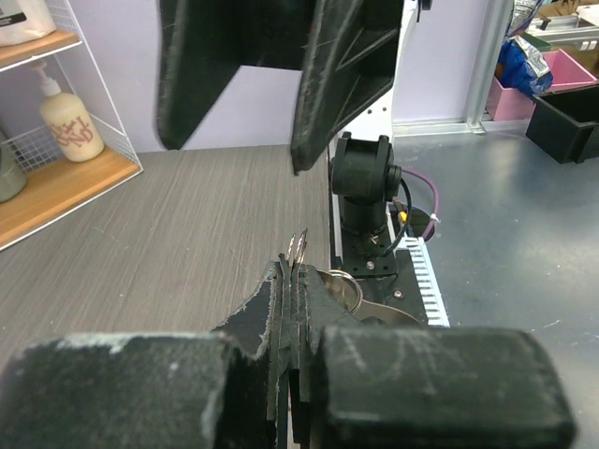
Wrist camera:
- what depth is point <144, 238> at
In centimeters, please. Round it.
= 59
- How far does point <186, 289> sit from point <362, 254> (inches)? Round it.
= 10
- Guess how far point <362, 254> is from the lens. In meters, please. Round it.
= 0.51
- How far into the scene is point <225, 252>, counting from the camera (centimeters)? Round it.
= 55
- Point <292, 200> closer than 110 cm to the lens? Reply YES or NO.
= YES.
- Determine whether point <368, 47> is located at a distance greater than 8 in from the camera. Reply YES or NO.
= NO.
